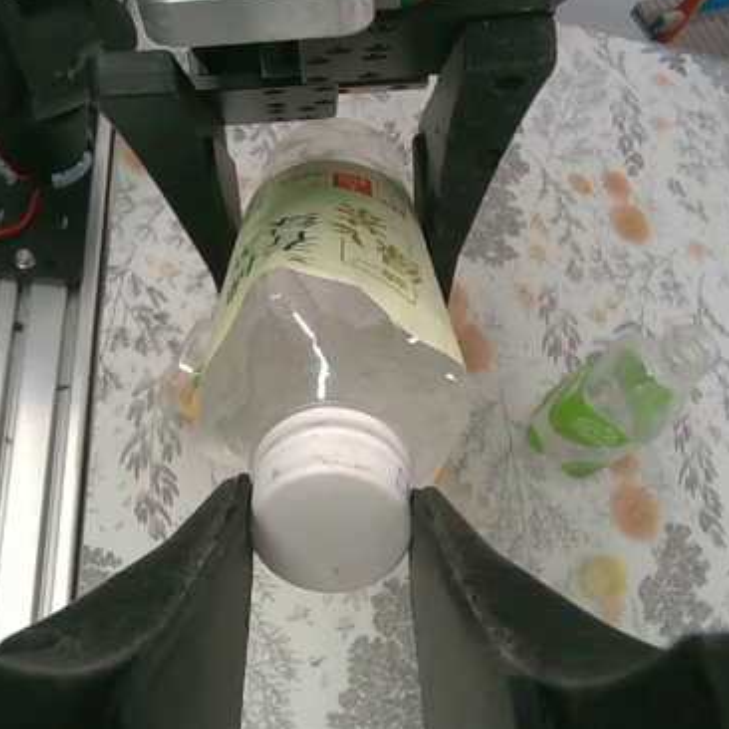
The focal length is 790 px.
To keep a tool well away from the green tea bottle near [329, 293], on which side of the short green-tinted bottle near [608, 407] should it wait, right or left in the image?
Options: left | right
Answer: right
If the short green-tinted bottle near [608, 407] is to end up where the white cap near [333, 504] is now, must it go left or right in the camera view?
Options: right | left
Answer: left
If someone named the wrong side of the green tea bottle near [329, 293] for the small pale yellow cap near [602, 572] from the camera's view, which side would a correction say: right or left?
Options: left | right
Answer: right
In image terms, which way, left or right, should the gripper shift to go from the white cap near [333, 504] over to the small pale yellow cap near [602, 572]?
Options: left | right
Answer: right
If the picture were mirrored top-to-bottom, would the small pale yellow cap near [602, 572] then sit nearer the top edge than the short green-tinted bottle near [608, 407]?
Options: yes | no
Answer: yes
